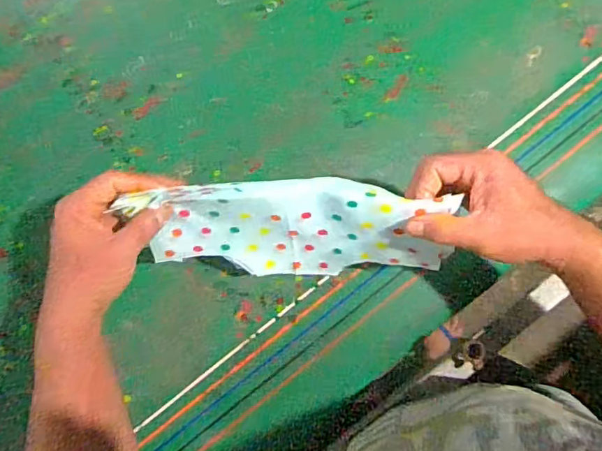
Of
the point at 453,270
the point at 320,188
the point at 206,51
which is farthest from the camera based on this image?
the point at 206,51

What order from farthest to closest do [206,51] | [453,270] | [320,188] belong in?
1. [206,51]
2. [453,270]
3. [320,188]

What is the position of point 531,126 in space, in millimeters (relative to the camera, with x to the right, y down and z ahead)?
(276, -118, 616)

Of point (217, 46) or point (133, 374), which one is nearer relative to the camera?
point (133, 374)

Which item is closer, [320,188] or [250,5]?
[320,188]

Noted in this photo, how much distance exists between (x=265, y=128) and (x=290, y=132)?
3.3cm

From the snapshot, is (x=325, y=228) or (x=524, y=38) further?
(x=524, y=38)

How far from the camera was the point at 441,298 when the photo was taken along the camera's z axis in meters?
0.596

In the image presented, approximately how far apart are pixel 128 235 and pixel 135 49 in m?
0.324

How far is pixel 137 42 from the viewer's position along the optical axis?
0.666m

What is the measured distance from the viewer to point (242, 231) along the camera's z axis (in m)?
0.501

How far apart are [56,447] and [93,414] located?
0.038 m

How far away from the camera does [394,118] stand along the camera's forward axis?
633 mm

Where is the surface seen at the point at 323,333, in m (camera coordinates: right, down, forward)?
(0.026, 0.126, 0.601)

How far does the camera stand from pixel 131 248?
457 millimetres

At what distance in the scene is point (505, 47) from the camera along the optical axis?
638mm

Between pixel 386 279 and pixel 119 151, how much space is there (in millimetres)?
360

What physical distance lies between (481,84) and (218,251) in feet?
1.250

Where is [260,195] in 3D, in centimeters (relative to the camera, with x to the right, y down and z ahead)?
(-3.5, -2.6, 44.5)

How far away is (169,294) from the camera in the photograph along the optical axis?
0.605 m

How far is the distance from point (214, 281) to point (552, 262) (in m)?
0.369

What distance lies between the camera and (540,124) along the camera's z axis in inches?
24.23

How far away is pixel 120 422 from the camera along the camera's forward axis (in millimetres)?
487
